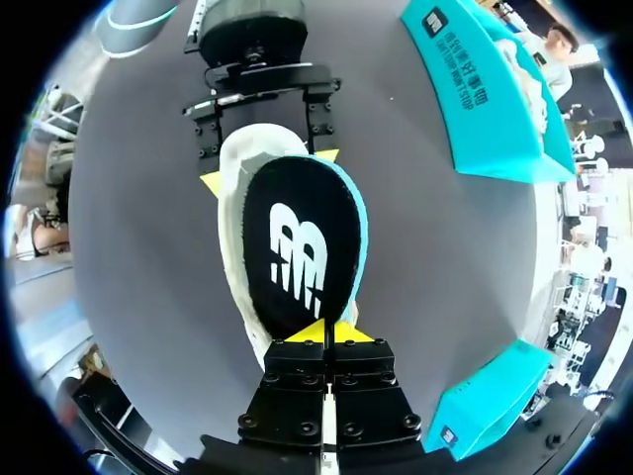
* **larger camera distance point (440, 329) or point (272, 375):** Point (440, 329).
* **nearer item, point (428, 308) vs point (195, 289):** Point (195, 289).
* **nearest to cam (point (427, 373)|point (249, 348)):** Point (249, 348).
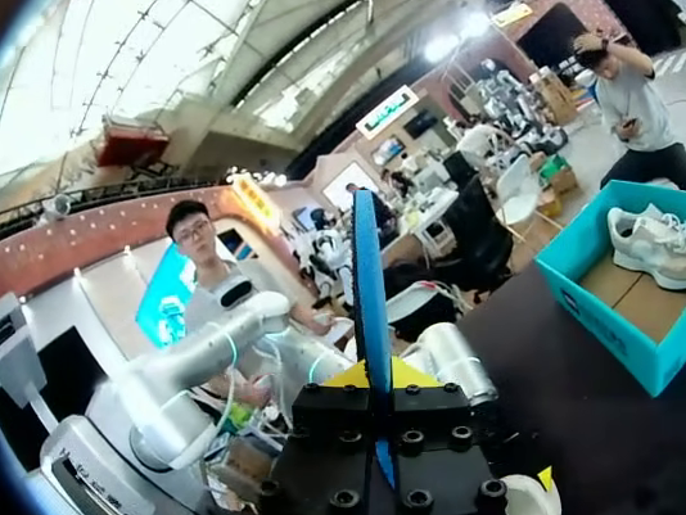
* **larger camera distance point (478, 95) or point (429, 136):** Point (429, 136).
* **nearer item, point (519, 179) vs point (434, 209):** Point (519, 179).
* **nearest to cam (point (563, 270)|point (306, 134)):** Point (563, 270).
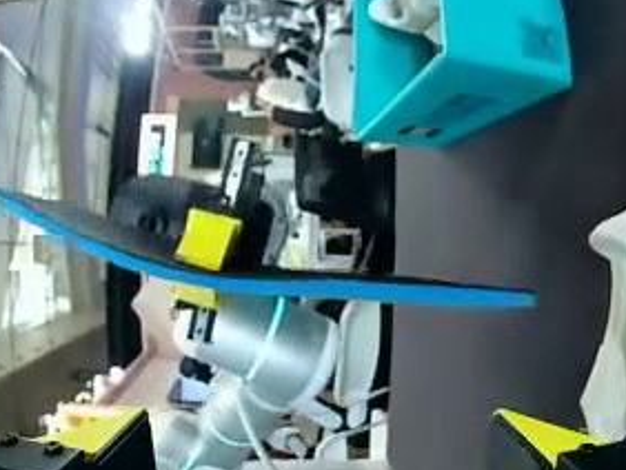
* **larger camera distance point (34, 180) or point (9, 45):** Point (34, 180).
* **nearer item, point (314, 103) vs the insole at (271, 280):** The insole at (271, 280).
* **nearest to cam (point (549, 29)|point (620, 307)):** Point (620, 307).
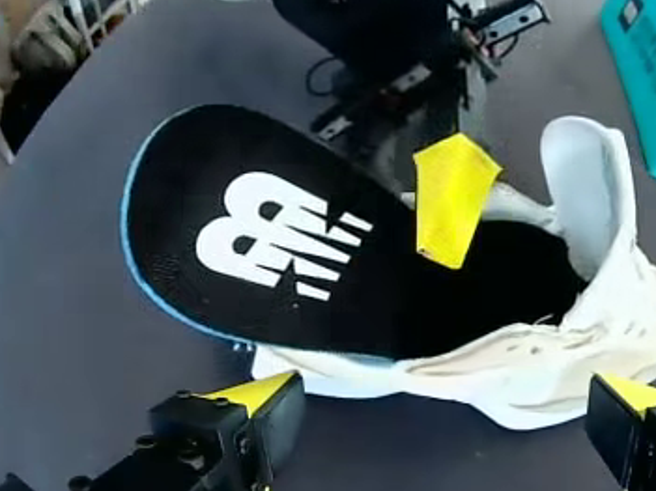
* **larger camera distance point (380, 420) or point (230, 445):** Point (380, 420).
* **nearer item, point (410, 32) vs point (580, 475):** Point (410, 32).
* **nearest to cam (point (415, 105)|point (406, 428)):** Point (415, 105).
